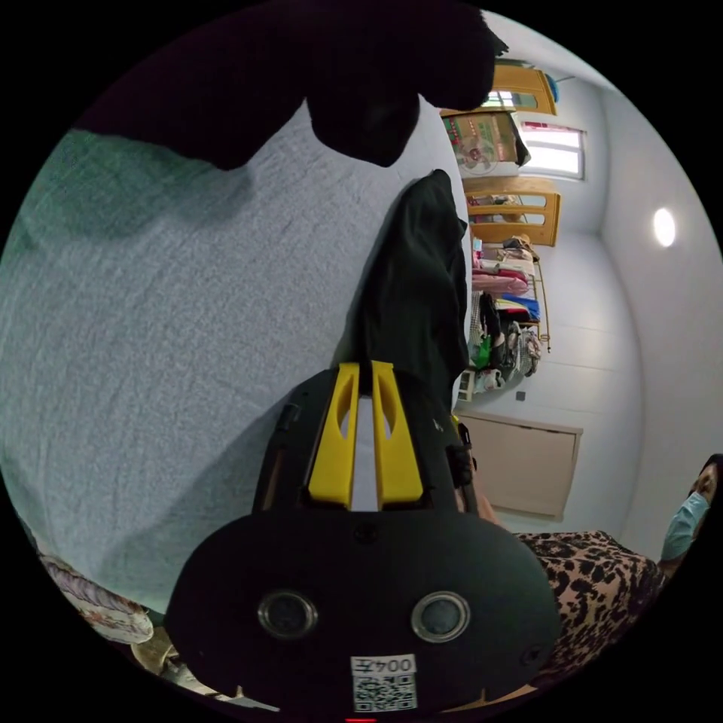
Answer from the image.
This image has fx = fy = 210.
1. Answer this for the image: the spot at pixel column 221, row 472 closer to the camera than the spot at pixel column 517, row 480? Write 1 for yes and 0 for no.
1
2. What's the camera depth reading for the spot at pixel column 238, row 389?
4.1 in
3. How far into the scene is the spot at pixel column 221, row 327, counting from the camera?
3.6 in
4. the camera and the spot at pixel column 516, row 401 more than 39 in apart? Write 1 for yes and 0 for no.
1
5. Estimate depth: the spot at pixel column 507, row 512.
75.8 in
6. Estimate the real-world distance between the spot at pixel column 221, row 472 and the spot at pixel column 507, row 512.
123.7 in
